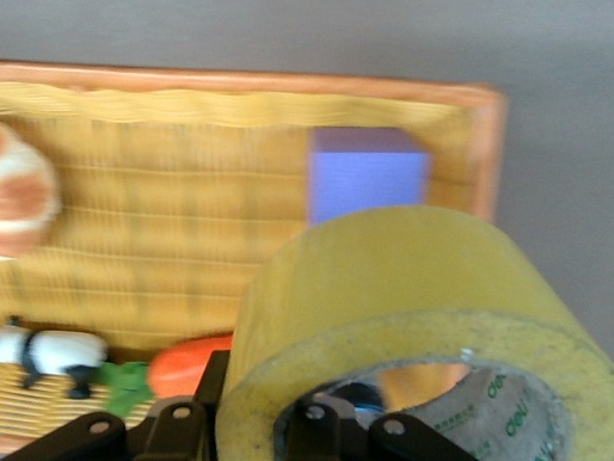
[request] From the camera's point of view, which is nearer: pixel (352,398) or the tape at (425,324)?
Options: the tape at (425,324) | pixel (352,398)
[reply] the tape at (425,324)
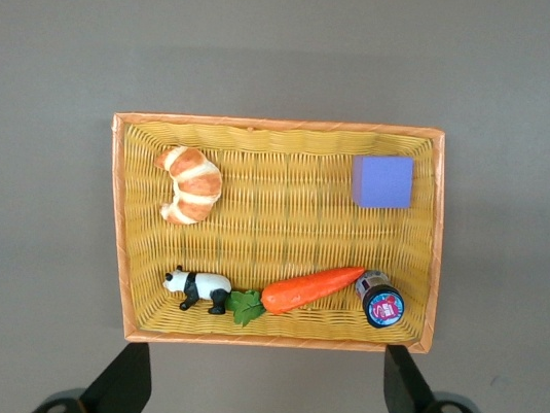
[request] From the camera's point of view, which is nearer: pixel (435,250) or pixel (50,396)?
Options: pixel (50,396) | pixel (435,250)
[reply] pixel (435,250)
